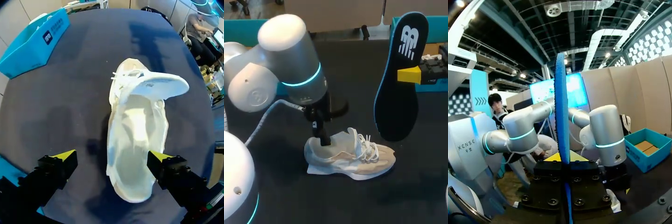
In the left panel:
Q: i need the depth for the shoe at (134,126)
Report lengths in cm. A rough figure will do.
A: roughly 20 cm
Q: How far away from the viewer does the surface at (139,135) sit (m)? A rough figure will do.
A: roughly 0.19 m
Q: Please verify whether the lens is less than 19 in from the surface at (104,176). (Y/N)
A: Y
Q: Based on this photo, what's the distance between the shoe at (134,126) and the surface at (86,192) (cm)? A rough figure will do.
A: roughly 21 cm
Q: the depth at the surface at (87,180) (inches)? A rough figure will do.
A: roughly 8 in
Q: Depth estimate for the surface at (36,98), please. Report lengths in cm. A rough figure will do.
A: roughly 25 cm
